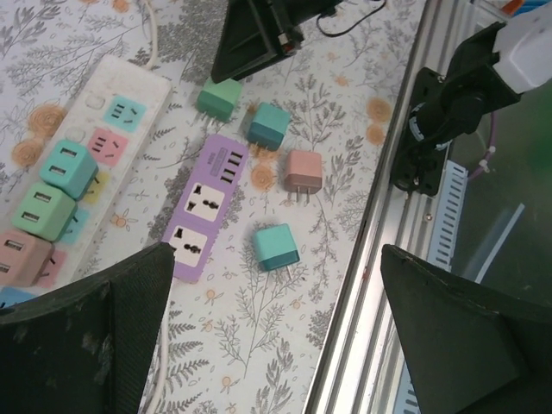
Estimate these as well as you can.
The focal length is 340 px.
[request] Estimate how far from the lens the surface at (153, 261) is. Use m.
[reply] That's 0.13 m.
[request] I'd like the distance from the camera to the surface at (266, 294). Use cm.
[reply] Roughly 38 cm.
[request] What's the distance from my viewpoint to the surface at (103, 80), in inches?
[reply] Close to 14 in.
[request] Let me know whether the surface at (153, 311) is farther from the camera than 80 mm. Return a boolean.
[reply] true
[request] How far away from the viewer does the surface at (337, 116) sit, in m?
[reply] It's 0.46 m away.
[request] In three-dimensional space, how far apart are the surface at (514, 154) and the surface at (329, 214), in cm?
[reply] My estimate is 34 cm.
